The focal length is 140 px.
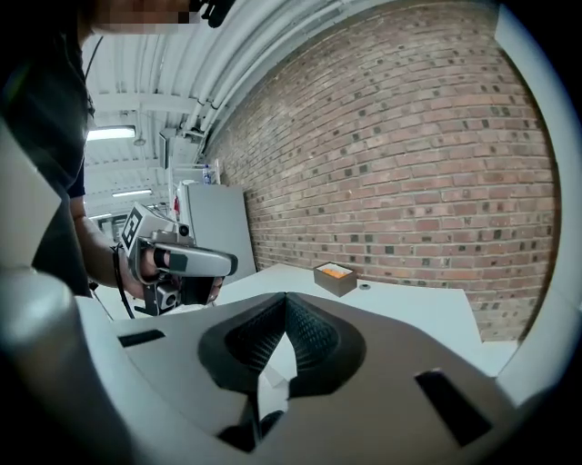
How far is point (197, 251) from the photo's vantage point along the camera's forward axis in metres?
0.139

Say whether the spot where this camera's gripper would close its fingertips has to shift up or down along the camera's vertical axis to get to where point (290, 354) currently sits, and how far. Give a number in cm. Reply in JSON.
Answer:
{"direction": "down", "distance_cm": 33.9}

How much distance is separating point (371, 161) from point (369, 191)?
0.149 meters

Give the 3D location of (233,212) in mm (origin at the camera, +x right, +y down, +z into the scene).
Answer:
(-496, -143, 1186)

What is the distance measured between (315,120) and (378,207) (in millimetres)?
648

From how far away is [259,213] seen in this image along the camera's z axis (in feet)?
4.142

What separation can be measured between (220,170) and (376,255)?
2050 mm

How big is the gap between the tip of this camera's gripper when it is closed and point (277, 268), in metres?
1.010

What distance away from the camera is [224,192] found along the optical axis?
1.125 m

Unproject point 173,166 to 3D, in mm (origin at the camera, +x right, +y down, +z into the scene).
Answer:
(-1334, -712, 1235)

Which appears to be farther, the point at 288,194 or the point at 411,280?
the point at 288,194

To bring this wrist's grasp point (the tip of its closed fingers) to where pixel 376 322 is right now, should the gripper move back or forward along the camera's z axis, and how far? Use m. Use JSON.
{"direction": "back", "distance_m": 0.048}

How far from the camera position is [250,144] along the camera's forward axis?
1.197 metres

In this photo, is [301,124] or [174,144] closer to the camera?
[301,124]

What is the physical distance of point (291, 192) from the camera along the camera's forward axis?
3.145ft

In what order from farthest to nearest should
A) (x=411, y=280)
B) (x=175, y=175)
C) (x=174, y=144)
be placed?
(x=174, y=144)
(x=175, y=175)
(x=411, y=280)

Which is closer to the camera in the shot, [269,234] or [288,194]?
[288,194]

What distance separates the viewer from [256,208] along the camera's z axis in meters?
1.278

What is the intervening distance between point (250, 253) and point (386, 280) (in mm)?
1132

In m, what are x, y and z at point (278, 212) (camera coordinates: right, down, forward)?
(-0.075, -0.126, 1.083)

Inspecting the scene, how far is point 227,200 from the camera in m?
1.150

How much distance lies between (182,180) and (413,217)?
7.571 feet

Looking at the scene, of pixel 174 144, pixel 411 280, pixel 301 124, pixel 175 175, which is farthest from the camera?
pixel 174 144

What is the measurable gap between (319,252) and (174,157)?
9.884 ft

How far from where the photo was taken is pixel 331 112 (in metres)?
0.637

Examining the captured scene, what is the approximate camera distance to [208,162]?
2.102m

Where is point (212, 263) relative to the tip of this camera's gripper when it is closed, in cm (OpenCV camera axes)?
(-7.8, -1.2, 3.3)
